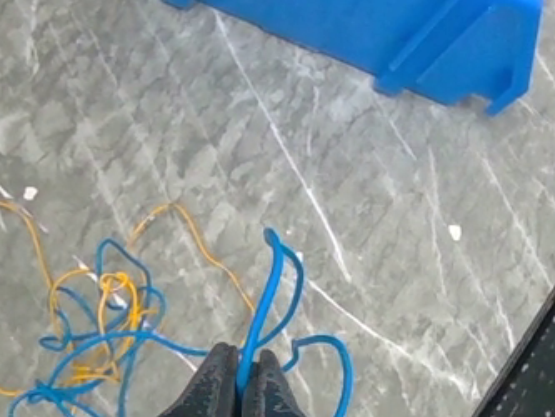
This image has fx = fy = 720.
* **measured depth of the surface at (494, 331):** 42 cm
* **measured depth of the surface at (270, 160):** 41 cm
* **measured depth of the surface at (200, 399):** 11 cm
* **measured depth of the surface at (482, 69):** 42 cm
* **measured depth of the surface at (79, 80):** 39 cm
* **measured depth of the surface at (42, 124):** 37 cm
